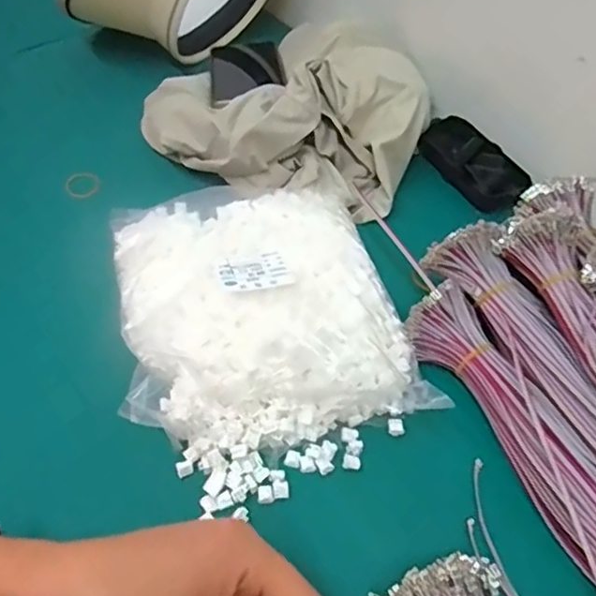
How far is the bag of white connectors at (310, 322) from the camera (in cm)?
43.1
